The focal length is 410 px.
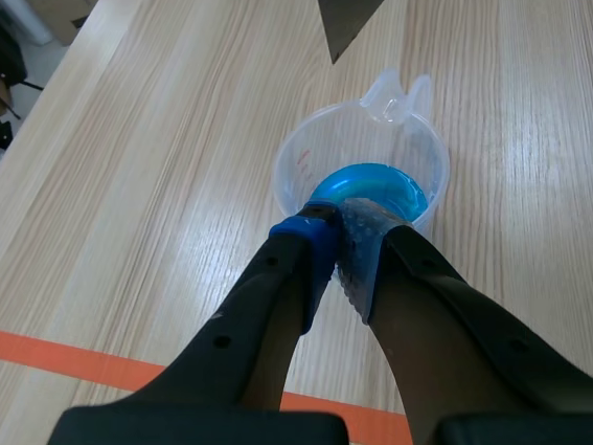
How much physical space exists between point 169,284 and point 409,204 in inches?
7.24

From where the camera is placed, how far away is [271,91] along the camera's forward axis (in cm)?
38.4

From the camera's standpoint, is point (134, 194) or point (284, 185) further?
point (134, 194)

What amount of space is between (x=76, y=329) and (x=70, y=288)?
3.8 cm

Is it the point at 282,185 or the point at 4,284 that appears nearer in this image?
the point at 282,185

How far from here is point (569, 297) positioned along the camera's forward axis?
9.53 inches

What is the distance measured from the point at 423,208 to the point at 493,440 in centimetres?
21.2

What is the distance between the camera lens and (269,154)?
34.8cm

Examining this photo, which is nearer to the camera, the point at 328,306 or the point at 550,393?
the point at 550,393

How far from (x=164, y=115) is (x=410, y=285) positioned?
371 millimetres

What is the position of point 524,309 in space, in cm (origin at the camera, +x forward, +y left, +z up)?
(24.5, -13.7, -5.2)

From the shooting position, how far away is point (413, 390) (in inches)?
3.57

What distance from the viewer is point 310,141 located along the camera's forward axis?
0.801 feet

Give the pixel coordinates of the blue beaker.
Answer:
(363, 168)

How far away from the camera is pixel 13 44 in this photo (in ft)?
5.38

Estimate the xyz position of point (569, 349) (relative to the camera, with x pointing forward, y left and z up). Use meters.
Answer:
(0.230, -0.155, -0.072)

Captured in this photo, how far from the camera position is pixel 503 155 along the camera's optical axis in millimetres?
296

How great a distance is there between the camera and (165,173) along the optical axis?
0.37m
